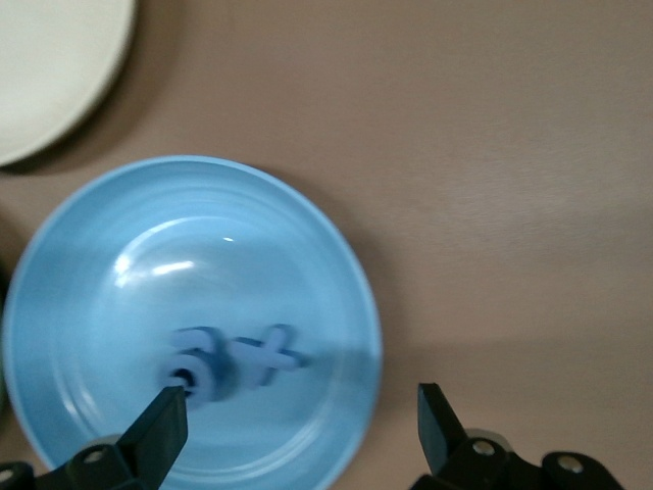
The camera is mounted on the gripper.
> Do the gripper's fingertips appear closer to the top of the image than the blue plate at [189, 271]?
no
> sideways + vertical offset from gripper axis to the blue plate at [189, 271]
2.6 inches left; 1.5 inches up
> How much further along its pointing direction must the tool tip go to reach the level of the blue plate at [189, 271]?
2.5 inches
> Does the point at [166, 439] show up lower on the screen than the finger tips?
yes
